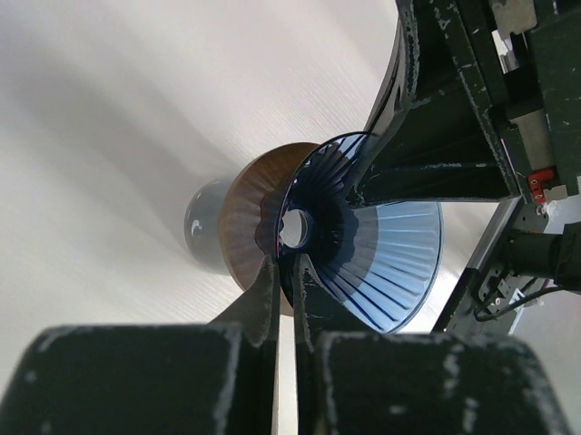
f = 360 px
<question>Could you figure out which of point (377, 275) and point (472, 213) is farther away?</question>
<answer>point (472, 213)</answer>
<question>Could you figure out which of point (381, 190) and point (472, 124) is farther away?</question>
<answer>point (381, 190)</answer>
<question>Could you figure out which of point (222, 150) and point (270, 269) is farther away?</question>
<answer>point (222, 150)</answer>
